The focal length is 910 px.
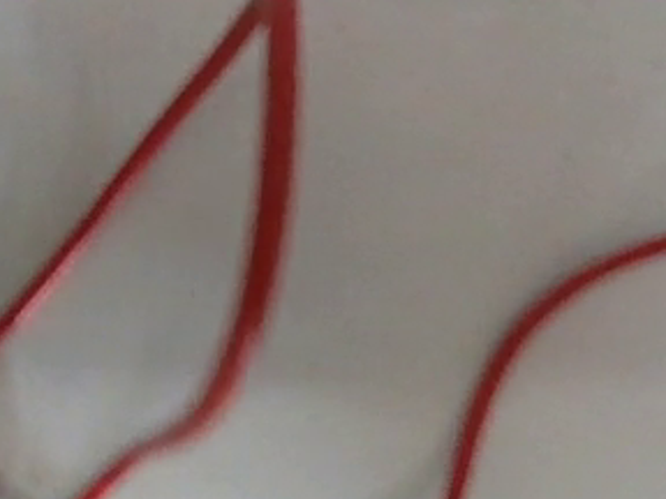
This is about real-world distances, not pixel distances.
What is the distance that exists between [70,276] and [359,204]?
4.5cm

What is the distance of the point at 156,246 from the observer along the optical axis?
13.5 centimetres

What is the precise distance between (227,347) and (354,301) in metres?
0.021

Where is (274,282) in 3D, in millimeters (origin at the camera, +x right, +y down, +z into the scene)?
(-9, 5, 137)

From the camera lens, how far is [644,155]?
0.139 meters

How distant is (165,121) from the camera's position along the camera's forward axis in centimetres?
13.4

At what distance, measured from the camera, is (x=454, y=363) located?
0.460 feet

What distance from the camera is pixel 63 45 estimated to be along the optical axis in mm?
131

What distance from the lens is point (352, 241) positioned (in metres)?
0.137

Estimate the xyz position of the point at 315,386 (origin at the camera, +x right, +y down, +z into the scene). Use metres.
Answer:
(-0.003, 0.021, 0.139)

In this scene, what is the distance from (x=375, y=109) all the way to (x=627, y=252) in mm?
44

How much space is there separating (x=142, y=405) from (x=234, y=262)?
0.026 m

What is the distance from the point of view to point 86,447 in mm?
137

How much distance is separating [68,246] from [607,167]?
3.20 inches

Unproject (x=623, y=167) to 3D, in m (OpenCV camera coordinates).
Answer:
(0.043, -0.012, 0.139)

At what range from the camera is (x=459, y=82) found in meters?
0.136

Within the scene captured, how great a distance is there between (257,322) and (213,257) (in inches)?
0.47

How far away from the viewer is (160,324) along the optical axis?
0.136 metres
